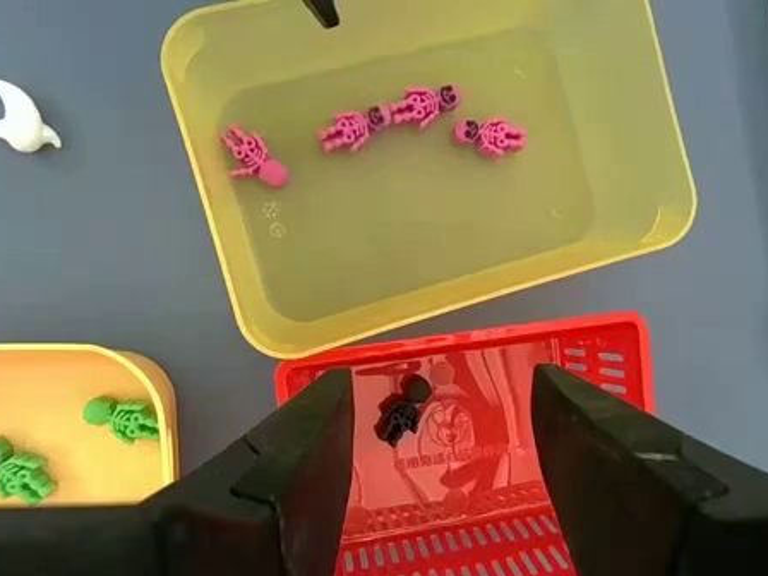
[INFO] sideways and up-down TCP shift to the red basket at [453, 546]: Right by 2.0 cm, down by 14.1 cm.
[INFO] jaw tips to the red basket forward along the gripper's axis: 11.1 cm.
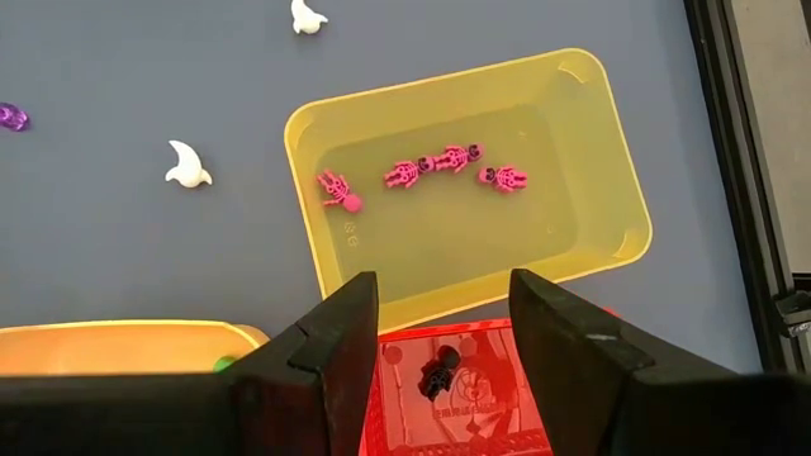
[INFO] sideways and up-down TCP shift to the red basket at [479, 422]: Right by 4.0 cm, down by 16.2 cm.
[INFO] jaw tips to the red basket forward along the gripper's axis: 11.5 cm.
